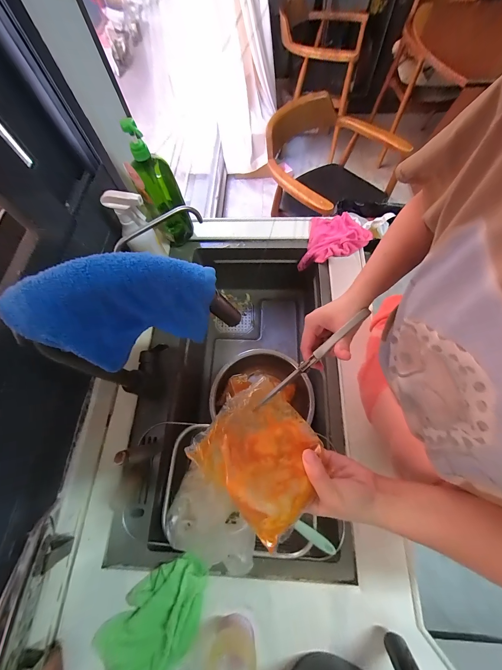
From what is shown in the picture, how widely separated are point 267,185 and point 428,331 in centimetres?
195.8

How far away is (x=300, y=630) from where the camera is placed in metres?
0.406

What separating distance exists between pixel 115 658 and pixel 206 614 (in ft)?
0.481

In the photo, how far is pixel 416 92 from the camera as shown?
58.66 inches

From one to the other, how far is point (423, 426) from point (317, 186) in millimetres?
1462

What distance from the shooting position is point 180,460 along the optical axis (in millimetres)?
552

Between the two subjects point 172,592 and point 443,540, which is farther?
point 172,592

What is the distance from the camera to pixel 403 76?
4.871 feet

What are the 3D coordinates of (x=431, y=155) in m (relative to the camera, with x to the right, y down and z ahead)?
(0.220, -0.220, 0.294)

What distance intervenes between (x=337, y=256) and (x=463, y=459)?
20.77 inches

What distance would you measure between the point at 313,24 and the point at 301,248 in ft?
6.701

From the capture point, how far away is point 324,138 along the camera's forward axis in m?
1.782

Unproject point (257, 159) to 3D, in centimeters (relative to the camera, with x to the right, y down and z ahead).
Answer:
(4.7, -123.6, 171.2)

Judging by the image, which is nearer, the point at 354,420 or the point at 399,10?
the point at 354,420

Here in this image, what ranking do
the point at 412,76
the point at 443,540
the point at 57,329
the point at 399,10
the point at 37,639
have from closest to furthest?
the point at 57,329 < the point at 443,540 < the point at 37,639 < the point at 412,76 < the point at 399,10

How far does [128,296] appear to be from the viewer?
24.8 cm

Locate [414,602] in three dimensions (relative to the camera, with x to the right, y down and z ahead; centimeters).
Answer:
(26.7, 43.4, 41.1)

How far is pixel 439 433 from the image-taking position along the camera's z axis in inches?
10.39

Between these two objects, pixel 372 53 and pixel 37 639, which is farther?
pixel 372 53

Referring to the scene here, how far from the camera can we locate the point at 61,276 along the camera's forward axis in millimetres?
213

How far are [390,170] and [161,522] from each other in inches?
91.69

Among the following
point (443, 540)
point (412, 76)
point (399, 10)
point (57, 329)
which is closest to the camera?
point (57, 329)

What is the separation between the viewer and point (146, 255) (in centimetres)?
23.5
